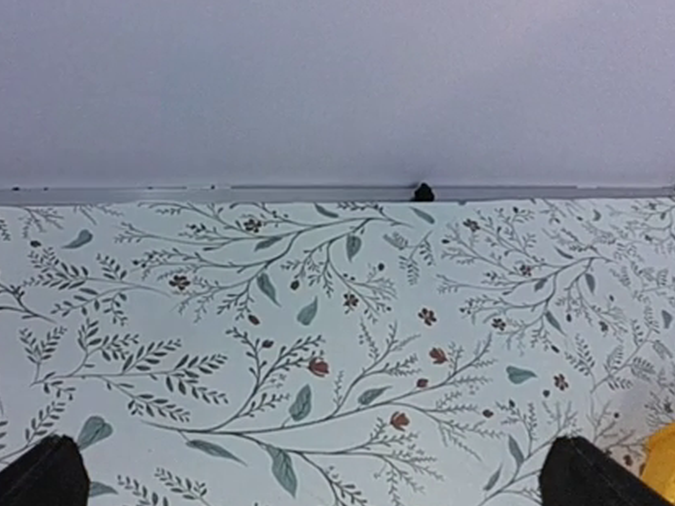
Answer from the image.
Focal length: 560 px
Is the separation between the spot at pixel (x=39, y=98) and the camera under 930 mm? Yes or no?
yes
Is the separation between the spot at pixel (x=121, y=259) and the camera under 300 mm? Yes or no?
no
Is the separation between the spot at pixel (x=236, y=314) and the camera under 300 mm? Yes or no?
no
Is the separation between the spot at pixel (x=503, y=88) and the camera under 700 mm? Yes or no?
yes
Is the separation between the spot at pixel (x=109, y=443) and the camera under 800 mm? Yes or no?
yes
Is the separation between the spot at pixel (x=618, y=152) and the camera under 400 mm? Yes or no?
no
